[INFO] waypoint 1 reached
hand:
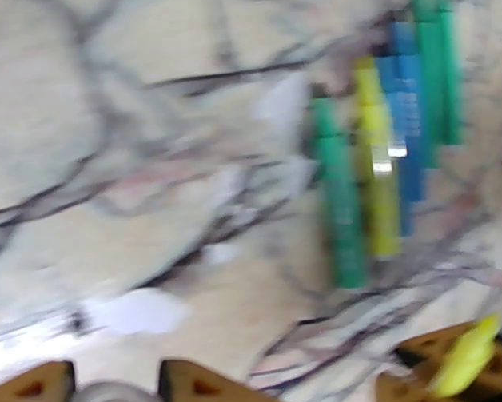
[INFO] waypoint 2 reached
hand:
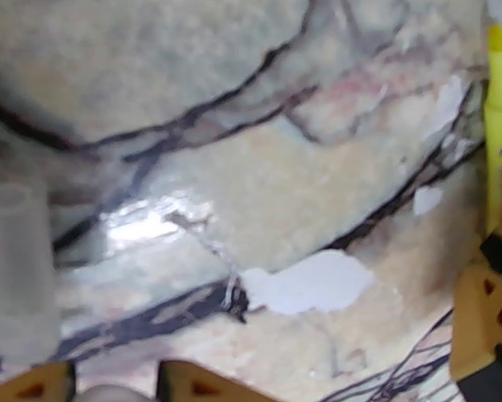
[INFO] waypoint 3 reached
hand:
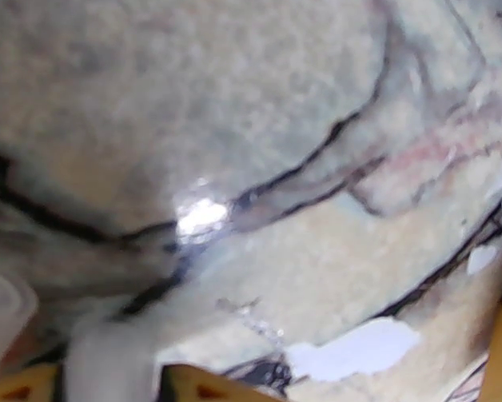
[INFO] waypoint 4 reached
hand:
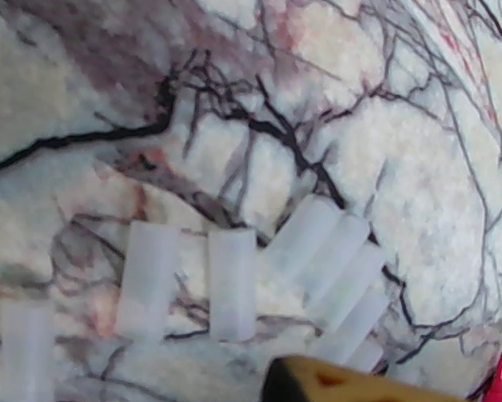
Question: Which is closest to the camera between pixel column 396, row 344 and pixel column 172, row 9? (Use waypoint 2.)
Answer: Pixel column 172, row 9.

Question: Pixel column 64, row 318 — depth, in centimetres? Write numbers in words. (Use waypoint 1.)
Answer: Nineteen centimetres.

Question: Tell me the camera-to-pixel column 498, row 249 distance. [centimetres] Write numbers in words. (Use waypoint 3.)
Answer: Fifteen centimetres.

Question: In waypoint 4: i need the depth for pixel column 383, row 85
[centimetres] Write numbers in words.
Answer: Twenty-two centimetres.

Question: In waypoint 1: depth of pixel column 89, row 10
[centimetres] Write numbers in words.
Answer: Seventeen centimetres.

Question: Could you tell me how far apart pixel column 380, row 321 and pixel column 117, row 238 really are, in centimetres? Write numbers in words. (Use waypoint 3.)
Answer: Eight centimetres.

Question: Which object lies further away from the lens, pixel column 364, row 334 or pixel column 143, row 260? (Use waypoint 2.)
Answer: Pixel column 364, row 334.

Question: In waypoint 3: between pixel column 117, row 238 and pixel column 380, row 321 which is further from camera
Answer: Pixel column 380, row 321.

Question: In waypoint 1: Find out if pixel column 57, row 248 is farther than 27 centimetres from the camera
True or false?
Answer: False.

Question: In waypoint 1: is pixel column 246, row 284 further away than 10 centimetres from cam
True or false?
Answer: True.

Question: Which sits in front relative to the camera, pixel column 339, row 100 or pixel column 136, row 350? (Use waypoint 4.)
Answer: Pixel column 136, row 350.

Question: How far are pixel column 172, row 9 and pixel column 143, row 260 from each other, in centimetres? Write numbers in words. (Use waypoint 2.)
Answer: Five centimetres.

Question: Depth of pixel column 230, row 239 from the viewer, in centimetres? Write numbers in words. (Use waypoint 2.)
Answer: Thirteen centimetres.

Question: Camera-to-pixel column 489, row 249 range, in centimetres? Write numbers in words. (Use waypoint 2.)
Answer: Eighteen centimetres.

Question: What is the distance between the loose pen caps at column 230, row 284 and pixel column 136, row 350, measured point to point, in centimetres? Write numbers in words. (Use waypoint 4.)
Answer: Four centimetres.

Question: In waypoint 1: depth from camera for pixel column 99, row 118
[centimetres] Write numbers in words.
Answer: Eighteen centimetres.

